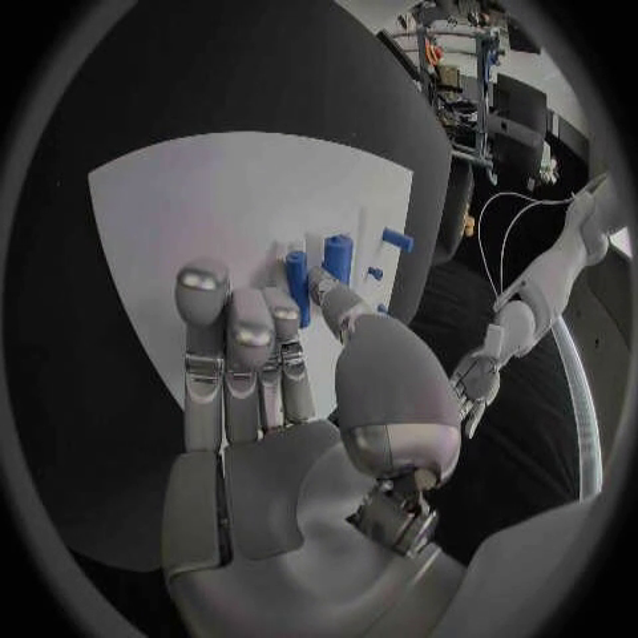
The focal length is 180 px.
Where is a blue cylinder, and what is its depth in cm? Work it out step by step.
Position in the image: (339, 254)
Edge pixels: (324, 256), (352, 260)
Apparent size = √((352 − 324)² + (260 − 256)²) = 28 px
True size ≈ 2.4 cm
Depth = focal length × true size / apparent size = 180 × 2.4 / 28 = 15.4 cm
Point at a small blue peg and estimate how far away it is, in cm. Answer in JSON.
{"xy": [396, 239], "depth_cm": 21.1}
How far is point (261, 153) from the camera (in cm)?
9.5
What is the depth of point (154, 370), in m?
0.097
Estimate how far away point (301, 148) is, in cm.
11.1
